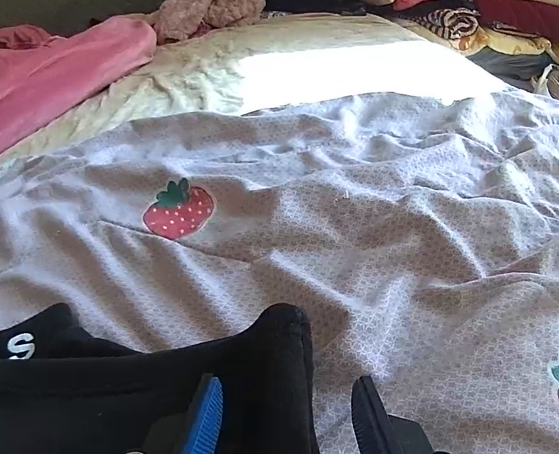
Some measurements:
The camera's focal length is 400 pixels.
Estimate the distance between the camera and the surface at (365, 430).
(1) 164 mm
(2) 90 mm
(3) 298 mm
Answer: 2
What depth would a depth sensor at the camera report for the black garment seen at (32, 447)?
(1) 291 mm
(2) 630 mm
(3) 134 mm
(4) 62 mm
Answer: 3
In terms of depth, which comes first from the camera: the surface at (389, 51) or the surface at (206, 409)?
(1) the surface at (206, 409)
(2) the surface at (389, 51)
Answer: 1
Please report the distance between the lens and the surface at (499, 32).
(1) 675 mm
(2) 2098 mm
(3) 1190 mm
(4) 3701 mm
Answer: 3
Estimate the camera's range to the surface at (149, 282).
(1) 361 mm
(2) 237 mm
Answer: 2
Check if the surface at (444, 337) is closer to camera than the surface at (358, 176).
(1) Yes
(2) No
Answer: 1
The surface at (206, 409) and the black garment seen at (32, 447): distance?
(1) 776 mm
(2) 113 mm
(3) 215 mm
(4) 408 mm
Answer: 2
